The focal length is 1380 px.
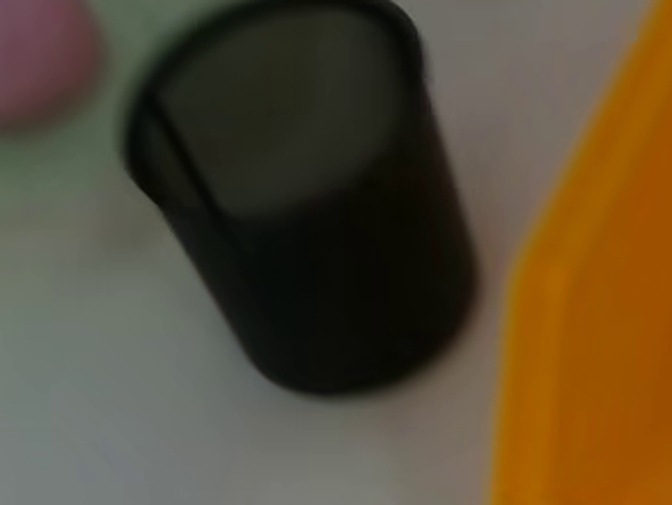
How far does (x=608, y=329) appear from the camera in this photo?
323 millimetres

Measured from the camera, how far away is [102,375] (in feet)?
1.420

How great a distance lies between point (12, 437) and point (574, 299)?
0.206m

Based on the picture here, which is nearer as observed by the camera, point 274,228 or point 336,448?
point 274,228

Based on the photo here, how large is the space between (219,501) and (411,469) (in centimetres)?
5.7

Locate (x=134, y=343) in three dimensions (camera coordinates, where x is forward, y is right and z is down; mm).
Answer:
(438, -64, 29)

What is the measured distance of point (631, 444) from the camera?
0.375 m

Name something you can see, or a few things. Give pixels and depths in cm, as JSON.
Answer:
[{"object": "pink peach", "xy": [17, 44], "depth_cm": 48.8}]

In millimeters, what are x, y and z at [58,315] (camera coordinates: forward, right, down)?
(451, -91, 21)

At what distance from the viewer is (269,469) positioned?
0.402m

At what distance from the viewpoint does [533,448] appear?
315mm

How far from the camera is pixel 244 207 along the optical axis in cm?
36.3

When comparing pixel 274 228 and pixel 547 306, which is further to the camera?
pixel 274 228

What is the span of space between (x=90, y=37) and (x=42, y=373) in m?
0.133

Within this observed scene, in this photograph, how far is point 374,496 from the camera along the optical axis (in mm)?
389

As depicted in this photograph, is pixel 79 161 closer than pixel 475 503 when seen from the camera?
No

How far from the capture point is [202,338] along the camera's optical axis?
433mm

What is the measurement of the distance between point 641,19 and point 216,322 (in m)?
0.170
